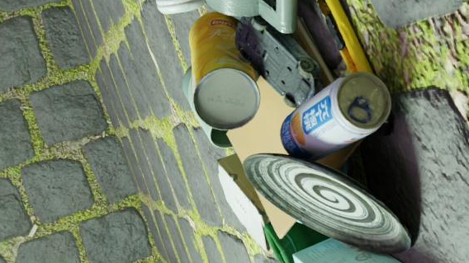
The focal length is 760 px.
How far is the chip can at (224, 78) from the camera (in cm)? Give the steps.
Edges: (213, 12), (231, 129)
Actual size parallel to the image plane ≈ 13.5 cm
Size in pixels = √((231 − 213)² + (129 − 12)²) = 118 px
Depth = focal length × actual size ÷ size in pixels = 760 × 13.5 ÷ 118 = 86.9 cm
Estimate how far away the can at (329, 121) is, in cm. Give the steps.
Edges: (283, 146), (387, 88)
Actual size parallel to the image plane ≈ 10.5 cm
Size in pixels = √((387 − 283)² + (146 − 88)²) = 119 px
Depth = focal length × actual size ÷ size in pixels = 760 × 10.5 ÷ 119 = 67.1 cm
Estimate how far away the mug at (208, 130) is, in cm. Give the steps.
Edges: (220, 69), (220, 147)
Actual size parallel to the image plane ≈ 10.3 cm
Size in pixels = 147 − 69 = 78 px
Depth = focal length × actual size ÷ size in pixels = 760 × 10.3 ÷ 78 = 100.4 cm
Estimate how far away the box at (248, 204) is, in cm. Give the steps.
Edges: (220, 158), (271, 254)
Actual size parallel to the image plane ≈ 15.2 cm
Size in pixels = √((271 − 220)² + (254 − 158)²) = 109 px
Depth = focal length × actual size ÷ size in pixels = 760 × 15.2 ÷ 109 = 106.0 cm
